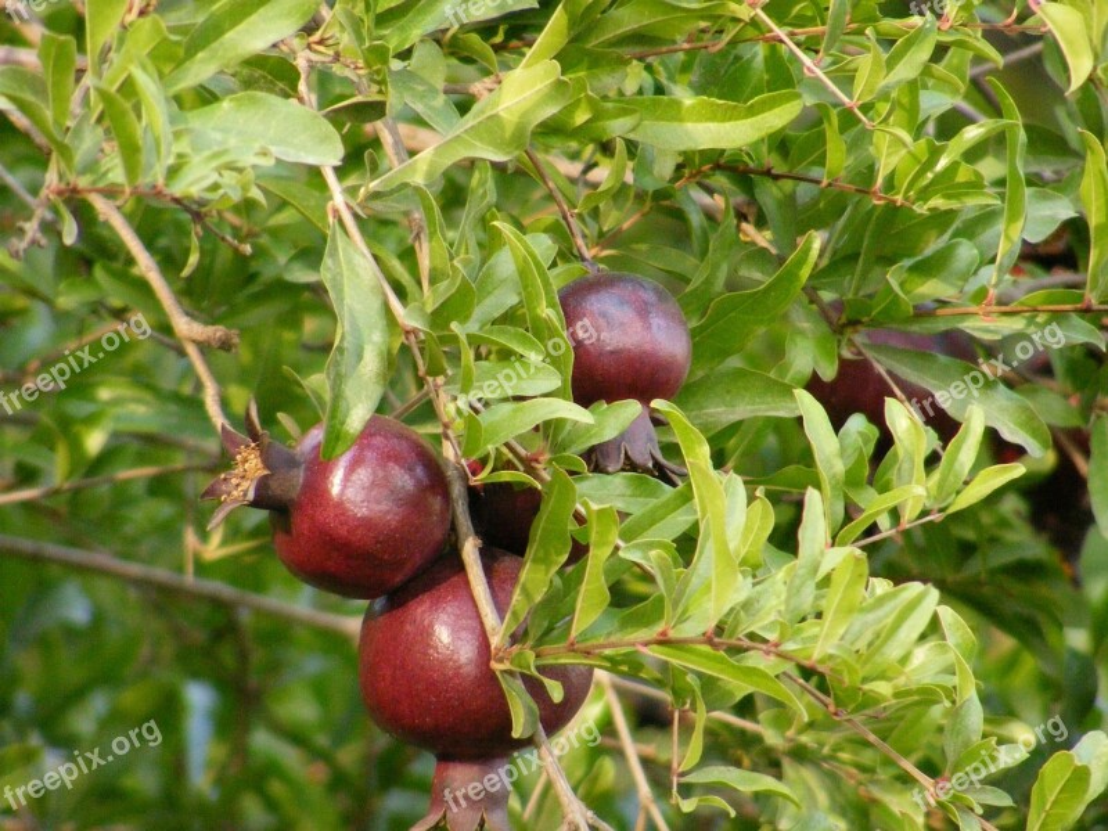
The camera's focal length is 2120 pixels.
<question>Give me the depth of the dark red pomegranate seen at (342,503). (in cm)</question>
<answer>The camera sees the dark red pomegranate seen at (342,503) at a depth of 61.3 centimetres.</answer>
<question>How wide does the hand have to open to take the dark red pomegranate seen at (342,503)? (in cm)</question>
<answer>The true width of the dark red pomegranate seen at (342,503) is 5.1 centimetres.</answer>
<question>Work out how long the green leaf seen at (353,344) is. (in cm)</question>
<answer>The maximum extent of the green leaf seen at (353,344) is roughly 6.1 centimetres.</answer>
